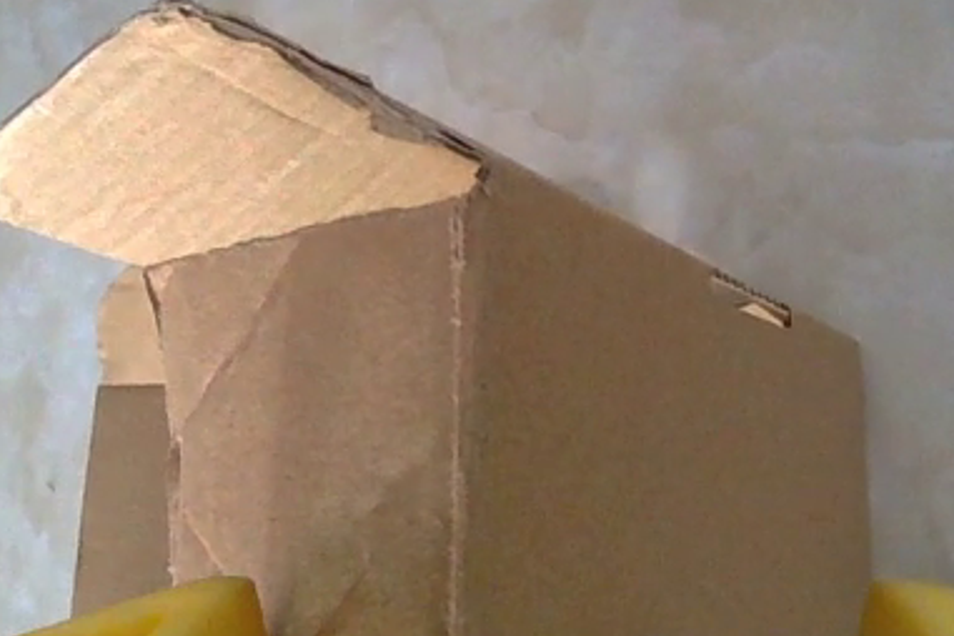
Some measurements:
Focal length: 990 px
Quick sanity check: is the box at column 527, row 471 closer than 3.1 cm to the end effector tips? Yes
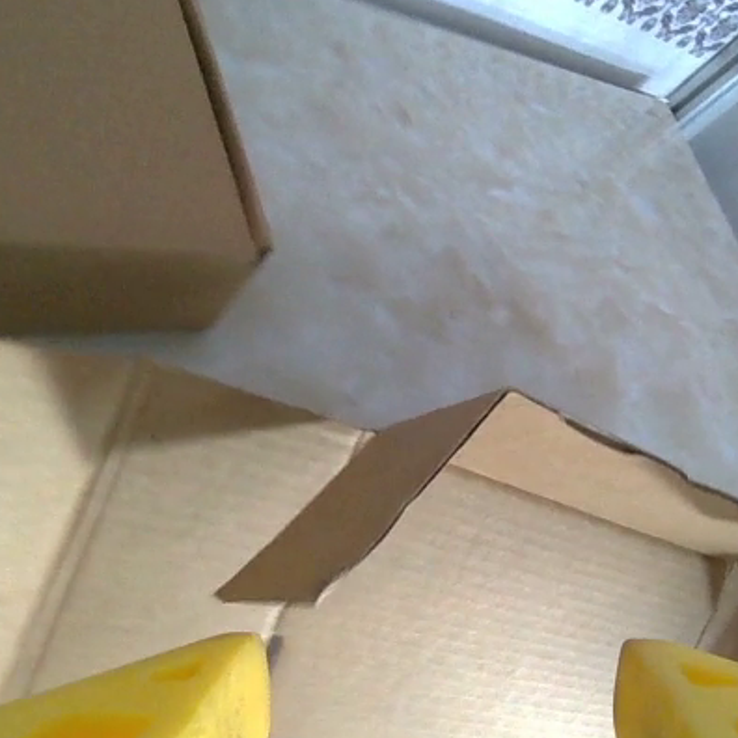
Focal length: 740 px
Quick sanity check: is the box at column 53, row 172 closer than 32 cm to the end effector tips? Yes
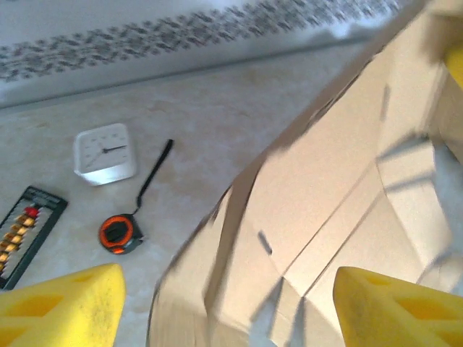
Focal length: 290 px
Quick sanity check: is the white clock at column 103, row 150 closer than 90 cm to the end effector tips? Yes
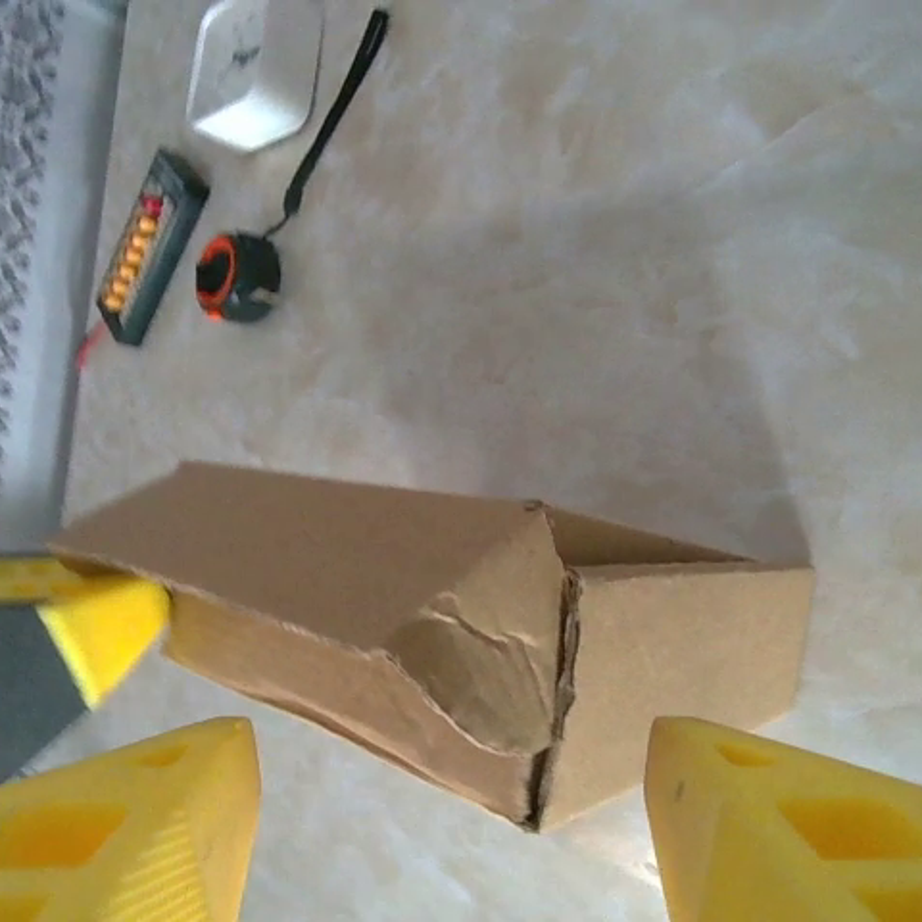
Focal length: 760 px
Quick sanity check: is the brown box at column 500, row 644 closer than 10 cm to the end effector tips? Yes
